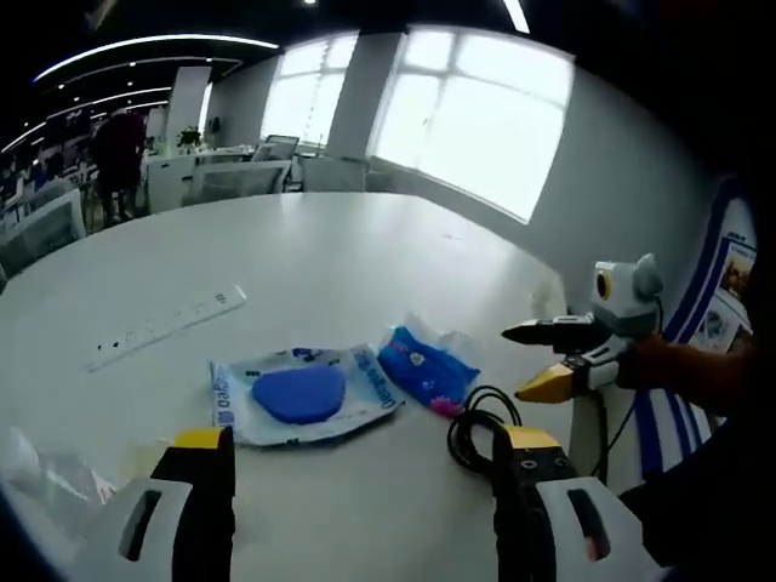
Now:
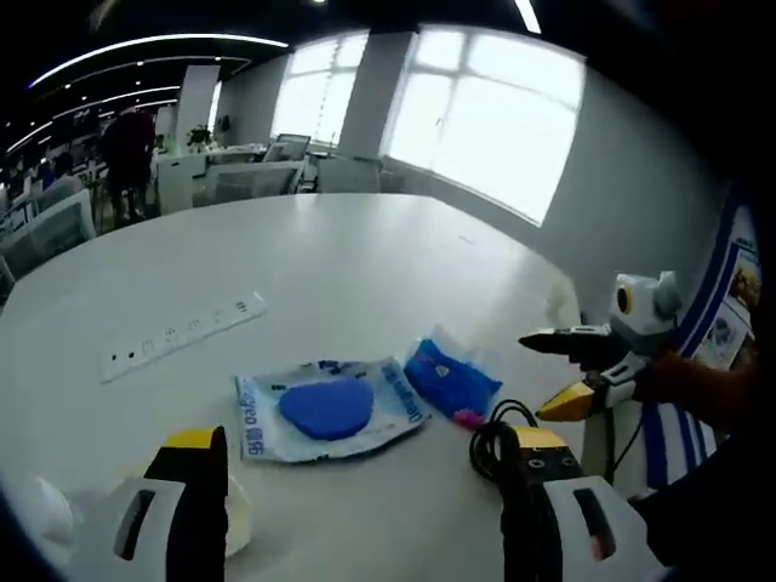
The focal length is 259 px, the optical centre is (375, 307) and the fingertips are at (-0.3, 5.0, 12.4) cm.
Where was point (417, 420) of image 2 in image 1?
[390, 406]
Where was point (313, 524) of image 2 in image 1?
[283, 509]
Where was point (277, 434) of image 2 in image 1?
[250, 418]
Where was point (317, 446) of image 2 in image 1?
[287, 430]
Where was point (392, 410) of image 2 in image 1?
[365, 397]
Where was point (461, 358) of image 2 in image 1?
[436, 344]
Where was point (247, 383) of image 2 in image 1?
[222, 369]
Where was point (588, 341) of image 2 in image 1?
[571, 330]
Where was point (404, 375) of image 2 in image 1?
[377, 362]
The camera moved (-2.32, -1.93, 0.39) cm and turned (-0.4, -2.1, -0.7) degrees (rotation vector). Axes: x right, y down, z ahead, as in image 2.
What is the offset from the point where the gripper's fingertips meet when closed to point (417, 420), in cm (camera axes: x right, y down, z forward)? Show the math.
In image 1: (390, 406)
Lens distortion: too large to triangulate
Depth by eye ≈ 28.5 cm
Right of the camera ≈ 5.1 cm
Down from the camera ≈ 13.4 cm
From the fingertips = (right, down, depth) - fingertips = (5.1, 13.4, 28.5) - (-0.3, 5.0, 12.4) = (5.4, 8.4, 16.1) cm
Between the fingers? no
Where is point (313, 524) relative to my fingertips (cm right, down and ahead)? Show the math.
In image 1: (283, 509)
Lens distortion: too large to triangulate
Depth by eye ≈ 17.9 cm
Right of the camera ≈ -6.0 cm
Down from the camera ≈ 21.0 cm
From the fingertips = (right, down, depth) - fingertips = (-6.0, 21.0, 17.9) - (-0.3, 5.0, 12.4) = (-5.7, 16.0, 5.5) cm
Between the fingers? no
